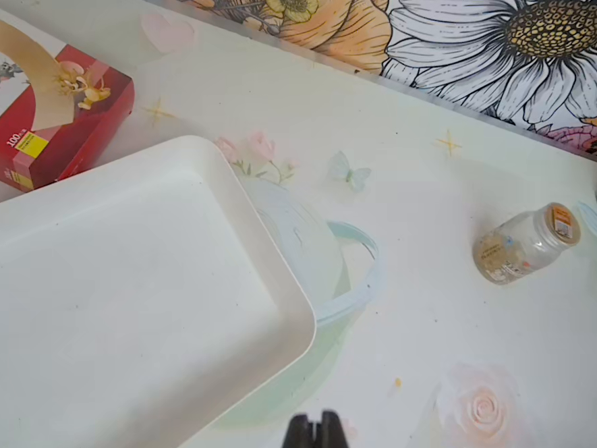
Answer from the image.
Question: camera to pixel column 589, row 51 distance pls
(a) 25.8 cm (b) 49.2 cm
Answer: b

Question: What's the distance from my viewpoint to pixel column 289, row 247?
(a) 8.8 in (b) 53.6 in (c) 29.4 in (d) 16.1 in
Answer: d

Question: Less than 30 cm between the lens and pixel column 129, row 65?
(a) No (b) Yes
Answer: a

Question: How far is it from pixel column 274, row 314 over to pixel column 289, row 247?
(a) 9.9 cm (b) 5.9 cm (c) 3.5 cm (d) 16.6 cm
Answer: b

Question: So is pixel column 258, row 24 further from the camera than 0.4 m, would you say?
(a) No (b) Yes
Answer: b

